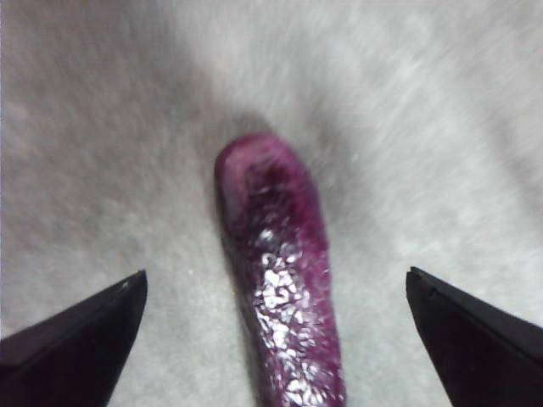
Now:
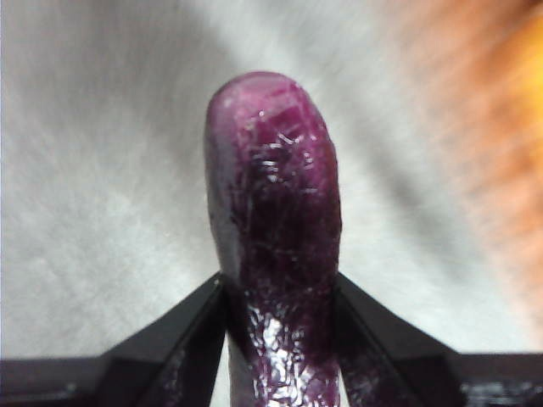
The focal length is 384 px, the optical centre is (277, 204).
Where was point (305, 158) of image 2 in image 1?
moved
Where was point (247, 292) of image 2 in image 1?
moved
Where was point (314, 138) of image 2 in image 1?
moved
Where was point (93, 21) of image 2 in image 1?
out of view
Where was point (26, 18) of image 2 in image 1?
out of view
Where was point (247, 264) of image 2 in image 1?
moved
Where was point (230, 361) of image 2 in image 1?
moved
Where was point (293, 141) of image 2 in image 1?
moved
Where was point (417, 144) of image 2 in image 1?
out of view
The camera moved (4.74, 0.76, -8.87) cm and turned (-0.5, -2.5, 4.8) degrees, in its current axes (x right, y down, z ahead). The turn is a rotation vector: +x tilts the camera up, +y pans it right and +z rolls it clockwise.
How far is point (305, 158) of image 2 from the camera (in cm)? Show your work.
Match in image 1: it moved, so can't triangulate
Estimated depth ~ 9.7 cm
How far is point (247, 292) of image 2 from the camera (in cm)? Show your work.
Match in image 1: it moved, so can't triangulate
Estimated depth ~ 10.6 cm
